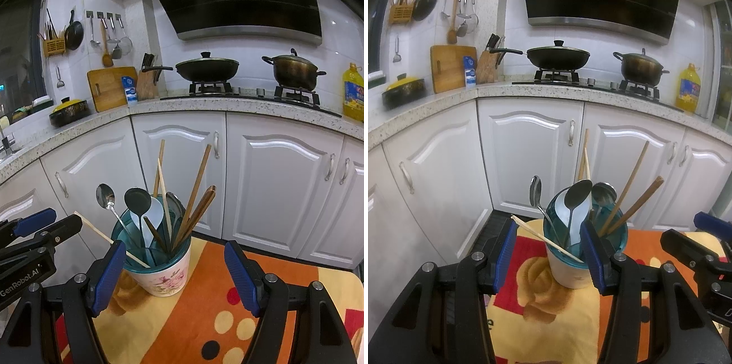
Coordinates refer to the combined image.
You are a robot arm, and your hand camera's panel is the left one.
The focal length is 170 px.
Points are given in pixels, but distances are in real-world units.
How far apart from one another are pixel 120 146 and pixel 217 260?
64.9 cm

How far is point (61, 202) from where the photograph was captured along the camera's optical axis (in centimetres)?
51.9

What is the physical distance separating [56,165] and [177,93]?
0.99 m

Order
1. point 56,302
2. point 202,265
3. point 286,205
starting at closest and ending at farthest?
point 56,302 < point 202,265 < point 286,205

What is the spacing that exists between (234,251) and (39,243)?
0.14 meters

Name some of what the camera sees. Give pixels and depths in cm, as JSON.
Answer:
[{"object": "utensil holder", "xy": [168, 269], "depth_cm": 19.6}, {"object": "cloth", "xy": [199, 313], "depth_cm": 22.1}]

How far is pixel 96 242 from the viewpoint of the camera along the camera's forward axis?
0.70 metres

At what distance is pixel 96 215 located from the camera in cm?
68.8

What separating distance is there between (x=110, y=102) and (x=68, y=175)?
0.60m

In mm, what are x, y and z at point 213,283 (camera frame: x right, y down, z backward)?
(59, 181, -269)

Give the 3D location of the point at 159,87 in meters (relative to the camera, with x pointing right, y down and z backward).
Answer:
(-0.149, -0.665, -1.076)

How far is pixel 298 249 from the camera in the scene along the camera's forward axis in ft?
2.21

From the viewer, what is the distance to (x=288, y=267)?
0.27m

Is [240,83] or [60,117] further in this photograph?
[240,83]

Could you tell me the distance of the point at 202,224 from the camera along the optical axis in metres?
0.92

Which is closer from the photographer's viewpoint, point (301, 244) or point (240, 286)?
point (240, 286)

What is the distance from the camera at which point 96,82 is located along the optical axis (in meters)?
0.80

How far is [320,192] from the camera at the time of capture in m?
0.51
